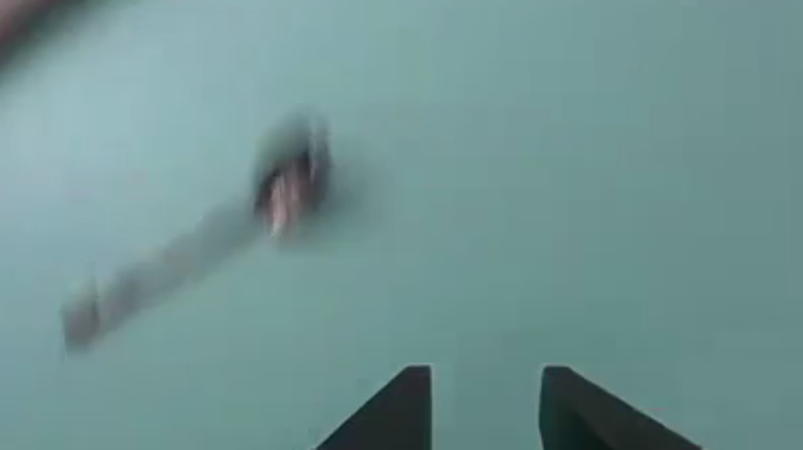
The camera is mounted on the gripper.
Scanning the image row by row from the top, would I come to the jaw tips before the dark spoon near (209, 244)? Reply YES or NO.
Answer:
NO.
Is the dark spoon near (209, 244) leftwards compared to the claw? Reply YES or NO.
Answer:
YES
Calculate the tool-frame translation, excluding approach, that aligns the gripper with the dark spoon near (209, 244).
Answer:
Go 12.0cm to the left and 4.0cm down.
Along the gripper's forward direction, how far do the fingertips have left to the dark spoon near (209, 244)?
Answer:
Estimated 21.9cm.
